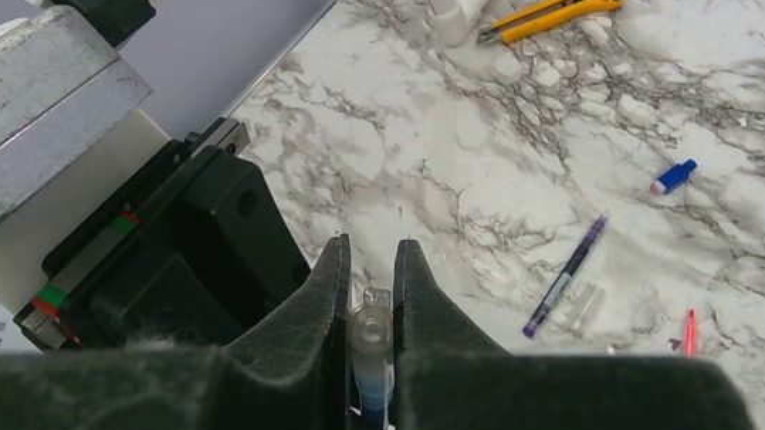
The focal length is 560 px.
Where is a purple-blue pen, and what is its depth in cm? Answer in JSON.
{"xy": [572, 266], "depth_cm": 44.7}
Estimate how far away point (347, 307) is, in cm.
10.1
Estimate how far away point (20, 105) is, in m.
0.093
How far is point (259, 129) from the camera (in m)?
0.637
